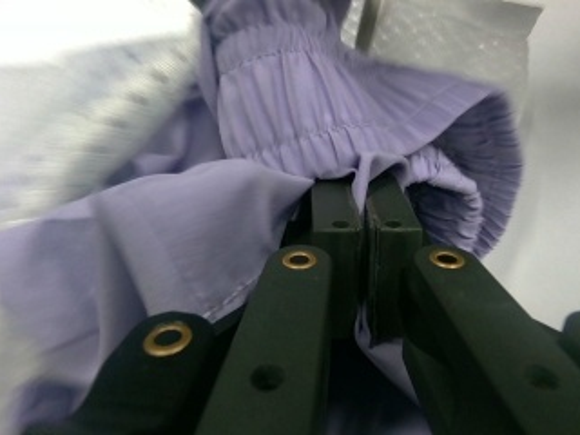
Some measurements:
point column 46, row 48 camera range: 10.0 inches.
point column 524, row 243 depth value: 6.4 inches.
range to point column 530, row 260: 6.2 inches.
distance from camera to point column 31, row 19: 10.8 inches.
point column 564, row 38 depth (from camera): 9.6 inches.
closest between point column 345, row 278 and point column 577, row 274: Point column 345, row 278.
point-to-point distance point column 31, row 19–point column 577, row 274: 13.7 inches.
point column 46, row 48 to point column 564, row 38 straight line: 13.0 inches.
